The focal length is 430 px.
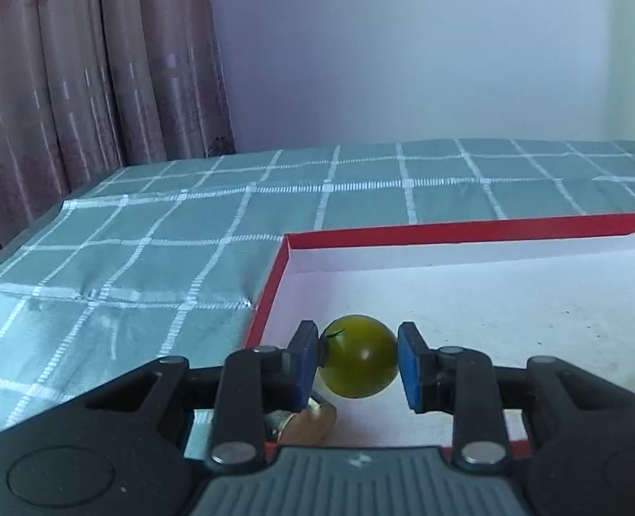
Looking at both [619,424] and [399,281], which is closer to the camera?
[619,424]

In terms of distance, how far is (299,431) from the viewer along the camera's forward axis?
0.18m

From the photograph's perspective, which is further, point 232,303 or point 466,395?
point 232,303

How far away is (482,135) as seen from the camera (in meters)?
1.04

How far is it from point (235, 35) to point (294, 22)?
0.20 m

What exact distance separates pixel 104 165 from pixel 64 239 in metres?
0.47

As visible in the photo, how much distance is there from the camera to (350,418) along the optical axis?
213 mm

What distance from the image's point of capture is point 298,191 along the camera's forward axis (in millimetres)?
481

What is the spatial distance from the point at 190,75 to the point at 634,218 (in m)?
1.18

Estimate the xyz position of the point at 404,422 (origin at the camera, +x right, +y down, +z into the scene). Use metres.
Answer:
(0.043, 0.086, 0.206)

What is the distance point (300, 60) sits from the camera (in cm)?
112.1

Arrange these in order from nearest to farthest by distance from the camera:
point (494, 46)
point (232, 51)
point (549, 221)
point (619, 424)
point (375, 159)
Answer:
point (619, 424) < point (549, 221) < point (375, 159) < point (494, 46) < point (232, 51)

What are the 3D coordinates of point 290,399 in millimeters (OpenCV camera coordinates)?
(-7, 34, 100)

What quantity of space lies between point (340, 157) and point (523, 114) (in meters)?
0.68

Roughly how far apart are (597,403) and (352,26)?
114.9 centimetres

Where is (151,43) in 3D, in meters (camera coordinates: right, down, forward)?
(-0.471, -0.572, 1.001)

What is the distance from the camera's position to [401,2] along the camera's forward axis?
940mm

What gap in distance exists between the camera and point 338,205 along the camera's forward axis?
1.452 feet

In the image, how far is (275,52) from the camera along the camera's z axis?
1.13 meters

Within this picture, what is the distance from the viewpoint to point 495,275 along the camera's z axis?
29.9 centimetres

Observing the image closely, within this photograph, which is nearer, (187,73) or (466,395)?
(466,395)

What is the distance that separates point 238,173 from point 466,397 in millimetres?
529

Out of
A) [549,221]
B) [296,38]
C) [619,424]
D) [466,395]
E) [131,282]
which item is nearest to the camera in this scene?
[619,424]
